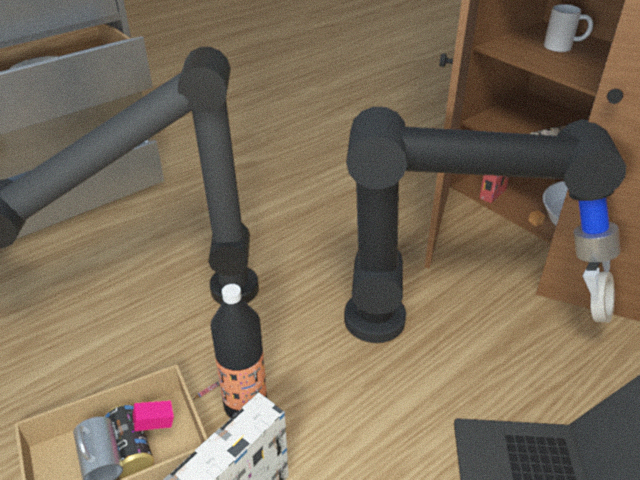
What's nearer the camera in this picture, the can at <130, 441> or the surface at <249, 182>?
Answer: can at <130, 441>
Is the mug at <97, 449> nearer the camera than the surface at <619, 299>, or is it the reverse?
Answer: mug at <97, 449>
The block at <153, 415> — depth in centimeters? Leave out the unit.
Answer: 110.5
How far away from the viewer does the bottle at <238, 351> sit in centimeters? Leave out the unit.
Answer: 106.2
